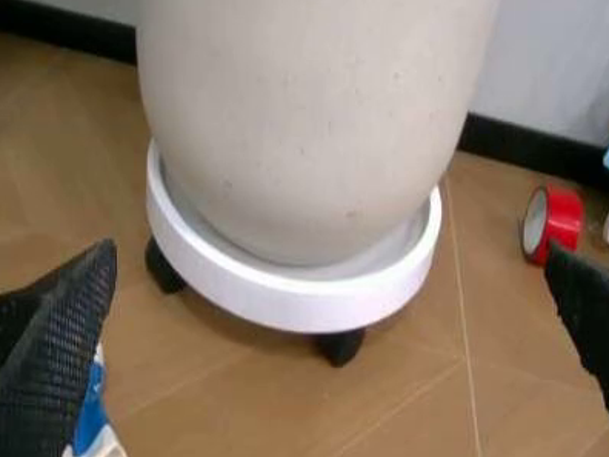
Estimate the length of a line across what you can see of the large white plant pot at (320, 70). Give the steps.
Real size: about 34.6 cm
Opposite edges: (139, 70), (479, 70)
Size in the image = 479 - 139 = 340 px
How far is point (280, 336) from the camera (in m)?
0.638
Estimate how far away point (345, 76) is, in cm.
42.0
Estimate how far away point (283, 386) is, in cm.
58.8
